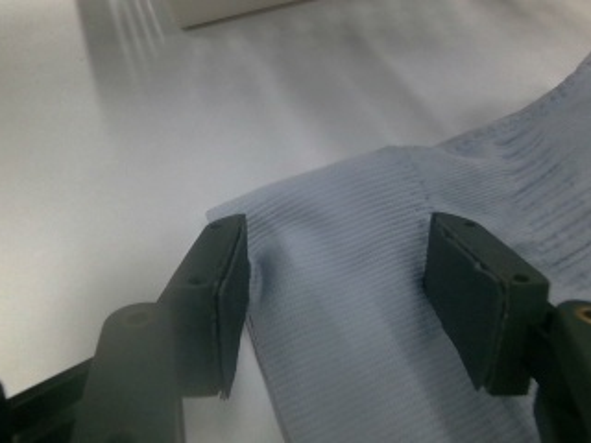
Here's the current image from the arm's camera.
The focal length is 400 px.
measured depth of the spot at pixel (462,224): 84 mm
the spot at pixel (361,283) vs the spot at pixel (10,283) closest: the spot at pixel (361,283)
the spot at pixel (32,155)/the spot at pixel (379,167) farther from lens: the spot at pixel (32,155)
